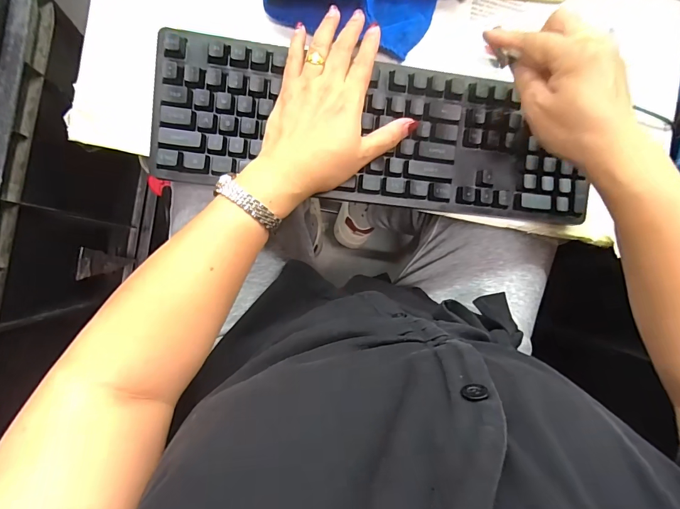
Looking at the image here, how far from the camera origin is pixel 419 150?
0.366 metres

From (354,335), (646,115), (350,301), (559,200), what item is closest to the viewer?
(354,335)

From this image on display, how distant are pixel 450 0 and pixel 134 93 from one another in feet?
1.144

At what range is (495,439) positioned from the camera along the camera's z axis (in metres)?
0.151

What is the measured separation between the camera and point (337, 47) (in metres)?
0.327

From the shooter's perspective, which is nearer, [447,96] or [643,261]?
[643,261]

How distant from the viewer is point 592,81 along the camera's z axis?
0.874 ft

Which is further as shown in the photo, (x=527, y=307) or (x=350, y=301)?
(x=527, y=307)

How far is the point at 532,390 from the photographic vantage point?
0.635 ft

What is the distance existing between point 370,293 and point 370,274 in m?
0.779

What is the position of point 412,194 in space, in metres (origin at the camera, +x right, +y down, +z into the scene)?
(0.071, -0.059, 0.368)

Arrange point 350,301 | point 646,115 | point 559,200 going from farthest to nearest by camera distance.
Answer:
1. point 646,115
2. point 559,200
3. point 350,301

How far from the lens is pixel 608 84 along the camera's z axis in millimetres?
267

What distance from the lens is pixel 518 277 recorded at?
0.456 m

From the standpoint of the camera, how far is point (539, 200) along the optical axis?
0.380 m

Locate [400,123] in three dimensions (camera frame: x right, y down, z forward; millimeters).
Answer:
(56, -122, 344)

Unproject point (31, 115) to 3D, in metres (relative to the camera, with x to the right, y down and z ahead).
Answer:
(-0.296, -0.134, 0.356)

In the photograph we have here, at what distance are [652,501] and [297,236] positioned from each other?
39.3cm

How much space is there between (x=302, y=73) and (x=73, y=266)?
1.277 feet

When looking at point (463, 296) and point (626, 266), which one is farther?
point (463, 296)

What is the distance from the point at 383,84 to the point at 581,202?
23.7 cm

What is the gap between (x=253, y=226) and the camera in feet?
0.963

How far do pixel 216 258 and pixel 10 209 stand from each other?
0.756 ft
